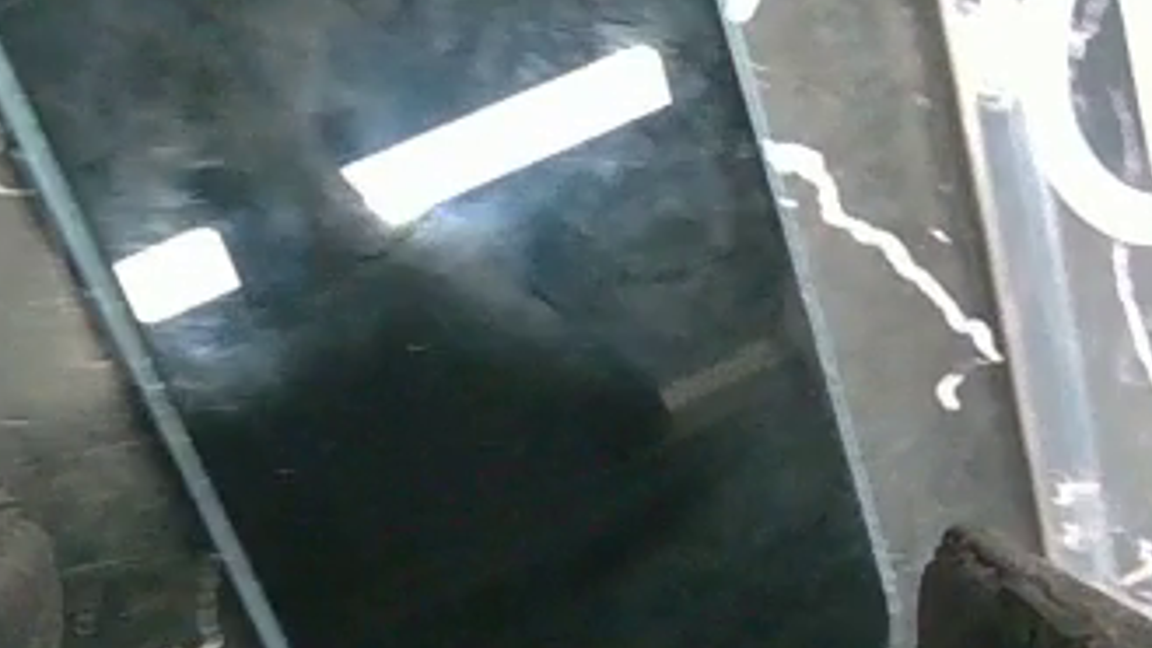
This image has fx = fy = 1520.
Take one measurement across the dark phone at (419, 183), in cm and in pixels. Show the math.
Real span ≈ 7.4 cm
Opposite edges: (107, 320), (730, 49)
Apparent span = √((730 − 107)² + (320 − 49)²) = 679 px
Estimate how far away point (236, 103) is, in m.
0.149
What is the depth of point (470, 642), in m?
0.174
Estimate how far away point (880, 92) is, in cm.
18.0
